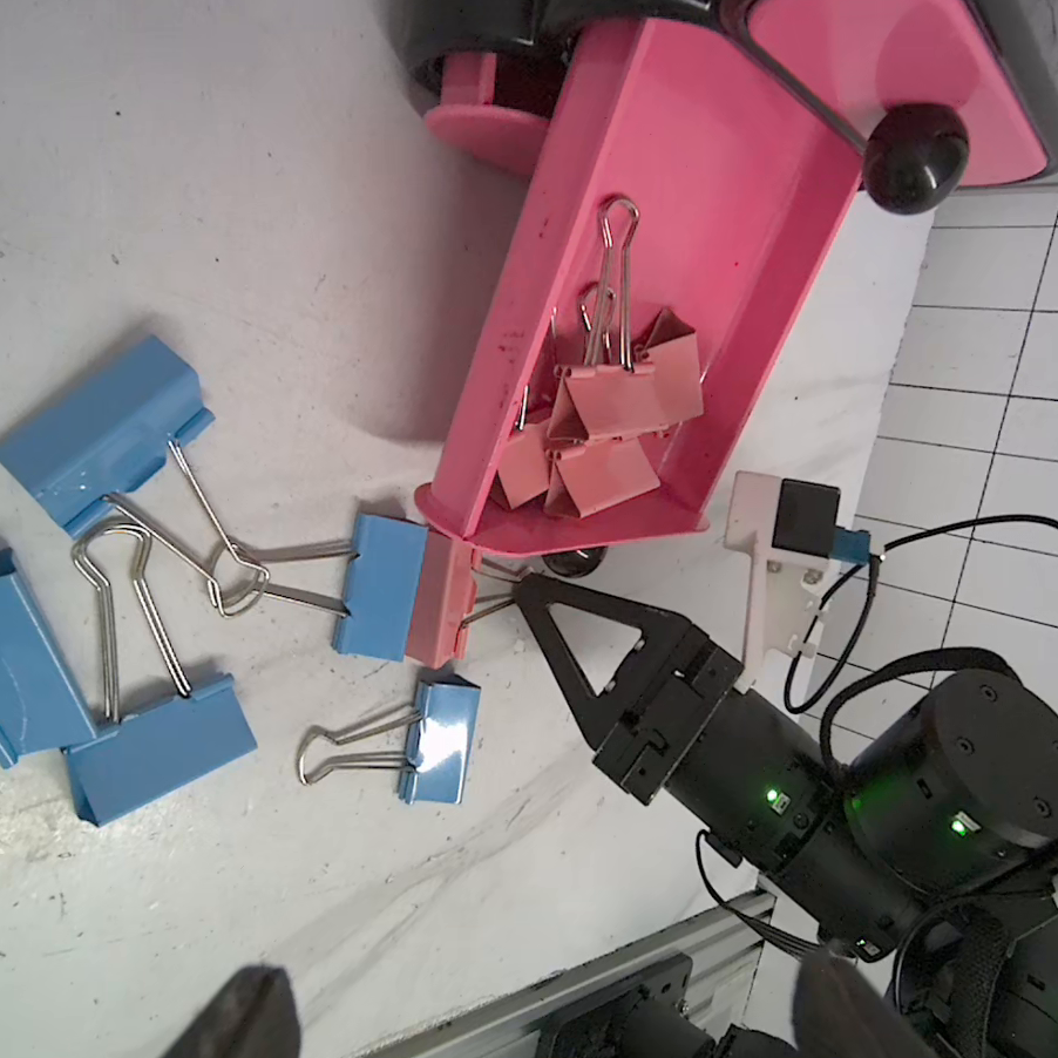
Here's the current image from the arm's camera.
Question: Dragging a cursor across the photo from the left edge to the right edge, which would it pass first, the boxy blue clip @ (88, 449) or the black knob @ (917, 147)?
Answer: The boxy blue clip

Question: If a tool must reach the black knob from the side facing the boxy blue clip, is that right or left, from the camera's view?
Answer: Left

